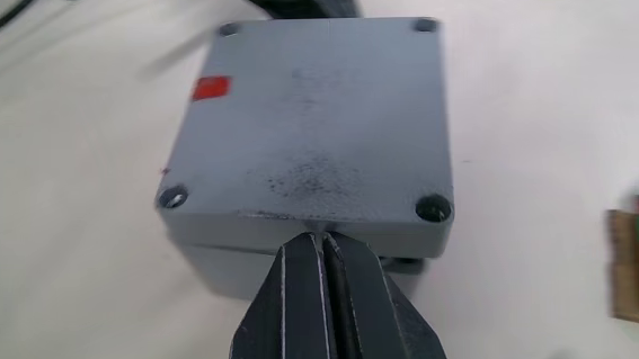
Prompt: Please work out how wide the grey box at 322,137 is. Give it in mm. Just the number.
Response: 70

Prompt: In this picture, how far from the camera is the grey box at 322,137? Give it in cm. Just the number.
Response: 11.3

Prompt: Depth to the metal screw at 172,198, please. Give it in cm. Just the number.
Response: 10.8

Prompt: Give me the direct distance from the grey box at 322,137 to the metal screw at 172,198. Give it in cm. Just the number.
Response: 4.1

